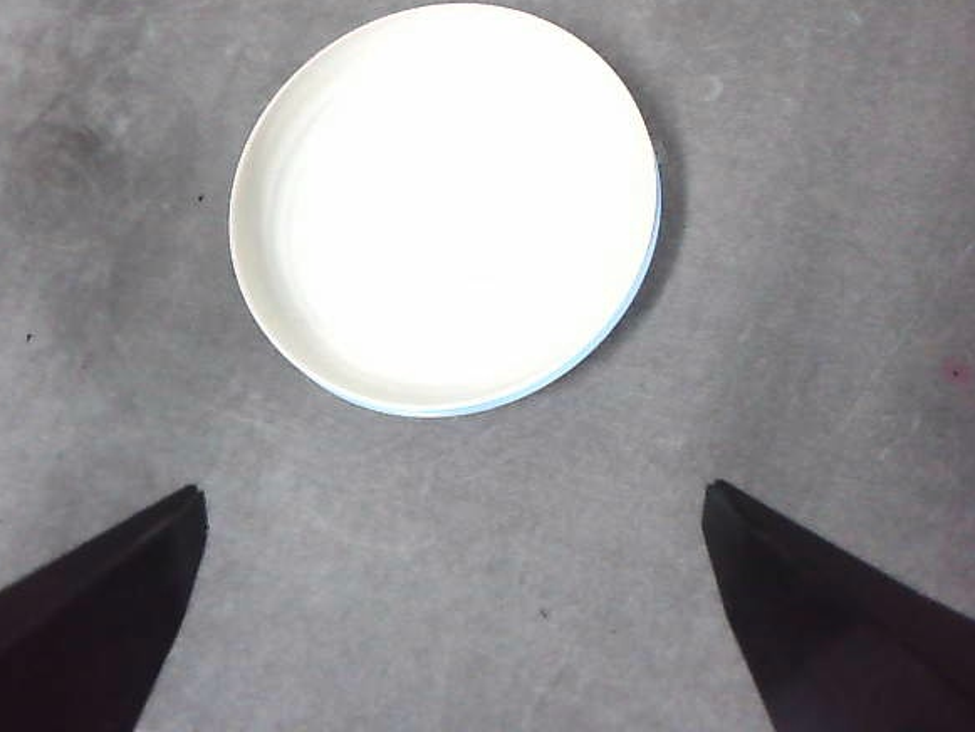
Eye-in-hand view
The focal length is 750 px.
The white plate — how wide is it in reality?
8.2 inches

